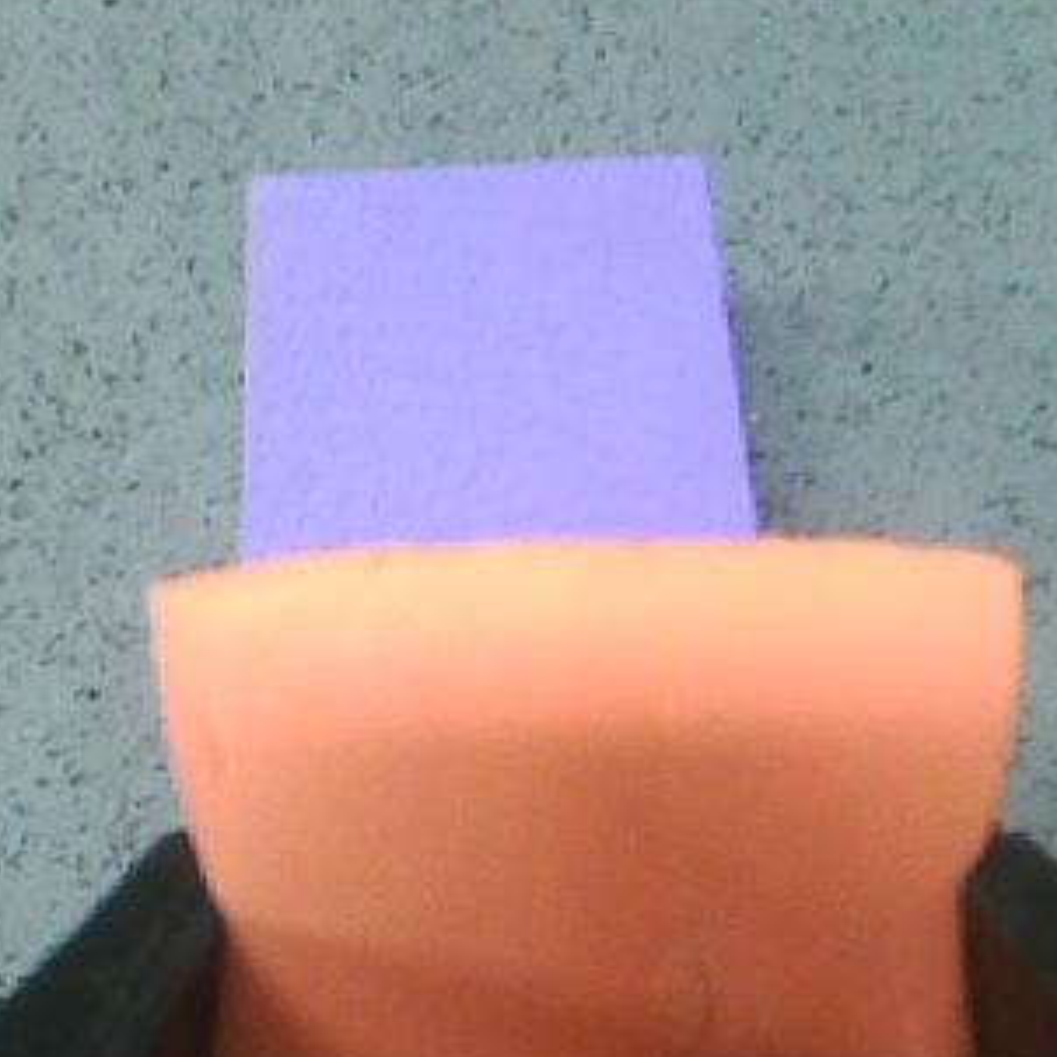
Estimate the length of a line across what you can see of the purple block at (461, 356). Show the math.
True size ≈ 6.0 cm
Endpoints: (248, 367), (731, 344)
Apparent size = √((731 - 248)² + (367 - 344)²) = 484 px
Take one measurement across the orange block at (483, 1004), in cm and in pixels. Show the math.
True size ≈ 4.6 cm
Endpoints: (222, 1004), (964, 1004)
Apparent size = 964 - 222 = 742 px
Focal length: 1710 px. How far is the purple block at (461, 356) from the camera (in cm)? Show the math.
Distance = focal length × true size / apparent size = 1710 × 6.0 / 484 = 21.2 cm
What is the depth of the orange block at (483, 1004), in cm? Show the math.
Distance = focal length × true size / apparent size = 1710 × 4.6 / 742 = 10.6 cm
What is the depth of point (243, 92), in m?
0.314
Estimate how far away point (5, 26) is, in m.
0.323
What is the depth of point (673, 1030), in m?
0.104
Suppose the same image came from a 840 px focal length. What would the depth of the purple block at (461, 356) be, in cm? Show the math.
Distance = focal length × true size / apparent size = 840 × 6.0 / 484 = 10.4 cm
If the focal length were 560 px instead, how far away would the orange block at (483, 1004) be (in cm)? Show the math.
Distance = focal length × true size / apparent size = 560 × 4.6 / 742 = 3.5 cm
